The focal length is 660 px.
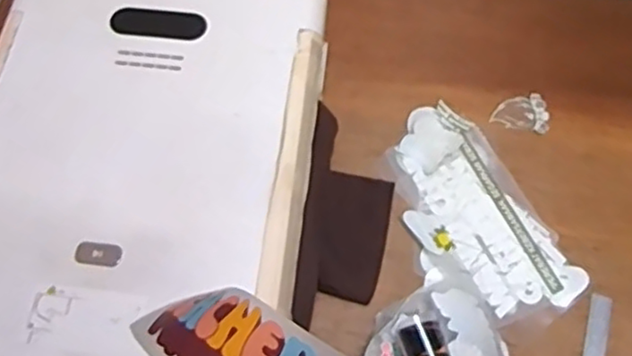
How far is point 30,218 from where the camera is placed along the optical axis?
712 millimetres

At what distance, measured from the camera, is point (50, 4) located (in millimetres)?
824

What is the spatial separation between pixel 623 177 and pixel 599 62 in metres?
0.19

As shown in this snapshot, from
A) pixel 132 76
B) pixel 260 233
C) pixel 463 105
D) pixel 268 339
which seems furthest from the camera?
pixel 463 105

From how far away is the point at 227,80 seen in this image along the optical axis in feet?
2.58

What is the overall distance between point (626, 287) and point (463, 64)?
391mm

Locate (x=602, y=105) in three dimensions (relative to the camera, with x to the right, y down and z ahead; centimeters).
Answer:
(42.3, -10.9, 99.5)

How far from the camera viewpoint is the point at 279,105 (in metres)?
0.77

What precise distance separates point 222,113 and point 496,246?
1.339 feet

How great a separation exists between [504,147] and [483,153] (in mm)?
40

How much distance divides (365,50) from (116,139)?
447 mm

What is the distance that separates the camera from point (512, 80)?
1017mm

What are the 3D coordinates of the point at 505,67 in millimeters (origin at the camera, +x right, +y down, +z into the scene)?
(290, -172, 1027)

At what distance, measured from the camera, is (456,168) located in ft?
3.09

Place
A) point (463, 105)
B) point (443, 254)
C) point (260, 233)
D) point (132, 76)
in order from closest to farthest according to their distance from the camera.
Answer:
point (260, 233) → point (132, 76) → point (443, 254) → point (463, 105)

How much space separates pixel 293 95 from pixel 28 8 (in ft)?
1.19

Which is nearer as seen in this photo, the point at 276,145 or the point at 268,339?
the point at 268,339

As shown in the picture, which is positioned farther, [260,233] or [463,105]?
[463,105]

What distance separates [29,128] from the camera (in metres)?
0.75

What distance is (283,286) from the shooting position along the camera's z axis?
0.71 meters

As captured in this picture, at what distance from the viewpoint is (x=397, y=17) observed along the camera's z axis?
1071 millimetres

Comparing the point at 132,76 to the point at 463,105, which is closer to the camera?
the point at 132,76

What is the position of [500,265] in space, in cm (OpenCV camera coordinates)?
(24.1, 11.3, 89.0)
